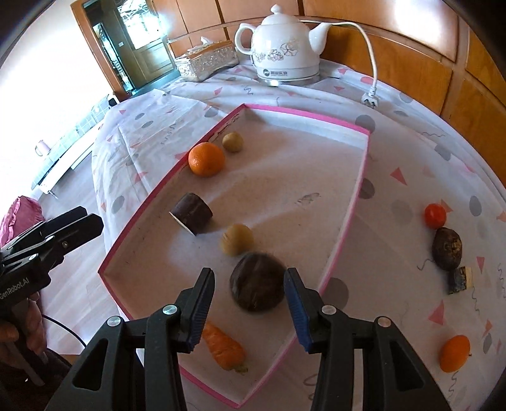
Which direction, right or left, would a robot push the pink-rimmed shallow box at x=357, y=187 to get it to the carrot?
left
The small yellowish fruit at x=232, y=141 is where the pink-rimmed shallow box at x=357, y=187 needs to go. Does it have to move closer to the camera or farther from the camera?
farther
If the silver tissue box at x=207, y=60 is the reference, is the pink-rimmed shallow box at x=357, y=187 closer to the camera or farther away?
closer
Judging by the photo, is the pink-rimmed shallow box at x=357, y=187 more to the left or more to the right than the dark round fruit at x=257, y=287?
right
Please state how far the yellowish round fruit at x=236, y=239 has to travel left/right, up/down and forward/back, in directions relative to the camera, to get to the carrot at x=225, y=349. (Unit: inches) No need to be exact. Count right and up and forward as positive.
[0, -3, -2]
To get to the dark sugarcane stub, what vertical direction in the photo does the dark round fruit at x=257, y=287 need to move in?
up
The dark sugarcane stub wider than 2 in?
No.
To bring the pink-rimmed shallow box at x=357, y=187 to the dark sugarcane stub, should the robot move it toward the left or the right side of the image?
left
